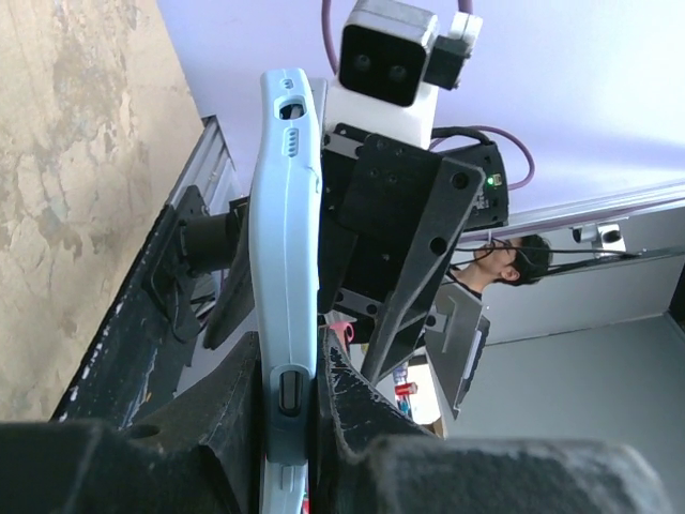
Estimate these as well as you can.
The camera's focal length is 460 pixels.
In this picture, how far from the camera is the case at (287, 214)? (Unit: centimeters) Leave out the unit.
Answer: 8.1
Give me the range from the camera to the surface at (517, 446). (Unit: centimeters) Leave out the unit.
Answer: 3.3
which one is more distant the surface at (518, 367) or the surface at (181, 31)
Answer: surface at (518, 367)
